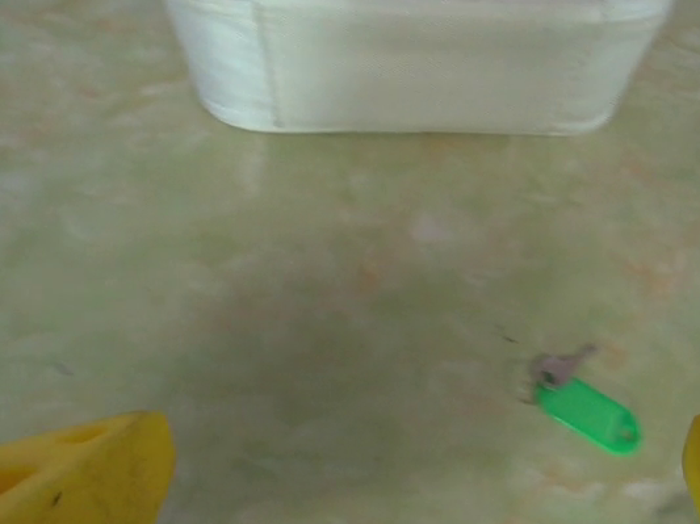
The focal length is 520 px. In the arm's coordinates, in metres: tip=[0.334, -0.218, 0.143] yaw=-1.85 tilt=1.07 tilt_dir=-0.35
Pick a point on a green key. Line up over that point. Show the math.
Green key: pixel (587, 411)
Spot straight below the gripper: (385, 491)
Error right in the picture ≈ 0.087 m
Error up in the picture ≈ 0.033 m
Picture right, in the arm's axes = (cos(yaw), sin(yaw)) = (cos(-1.85), sin(-1.85)) = (-0.276, -0.961)
Picture up, in the arm's axes = (-sin(yaw), cos(yaw)) = (0.961, -0.276)
Move = error right × picture right + error up × picture up = 0.087 × (-0.276, -0.961) + 0.033 × (0.961, -0.276) = (0.008, -0.093) m
New position = tip + move = (0.334, -0.218) + (0.008, -0.093) = (0.342, -0.311) m
Distance to move = √(0.008² + (-0.093)²) = 0.093 m
Lined up before the move (within 0.02 m)? 0.093 ≥ 0.02, so no
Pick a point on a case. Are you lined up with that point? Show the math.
Case: pixel (409, 38)
Spot straight below the gripper: (385, 491)
Error right in the picture ≈ -0.002 m
Error up in the picture ≈ 0.180 m
Picture right, in the arm's axes = (cos(yaw), sin(yaw)) = (cos(-1.85), sin(-1.85)) = (-0.276, -0.961)
Picture up, in the arm's axes = (-sin(yaw), cos(yaw)) = (0.961, -0.276)
Move = error right × picture right + error up × picture up = -0.002 × (-0.276, -0.961) + 0.180 × (0.961, -0.276) = (0.174, -0.048) m
New position = tip + move = (0.334, -0.218) + (0.174, -0.048) = (0.508, -0.266) m
Distance to move = √(0.174² + (-0.048)²) = 0.180 m
Lined up (within 0.02 m)? 0.180 ≥ 0.02, so no
